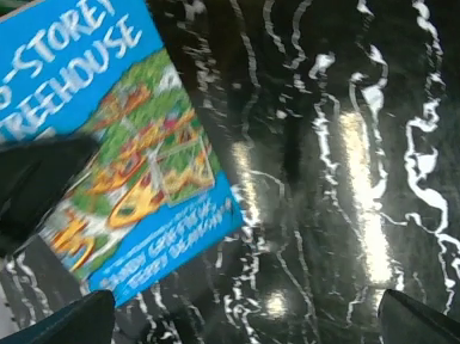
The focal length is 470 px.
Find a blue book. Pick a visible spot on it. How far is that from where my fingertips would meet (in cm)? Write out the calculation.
Where the fingertips would meet: pixel (245, 302), depth ≈ 14.9 cm
Blue book: pixel (77, 60), depth ≈ 26.9 cm
Forward = object depth - fingertip depth = 26.9 - 14.9 = 12.0 cm
Right of the fingertips ≈ -9.9 cm
Down from the fingertips ≈ -12.4 cm
Total distance = sqrt(forward^2 + right^2 + down^2) = sqrt(12.0^2 + (-9.9)^2 + (-12.4)^2) = 19.9 cm
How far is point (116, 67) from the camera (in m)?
0.279
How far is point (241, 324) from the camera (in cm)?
51.0
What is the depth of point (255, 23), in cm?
37.5
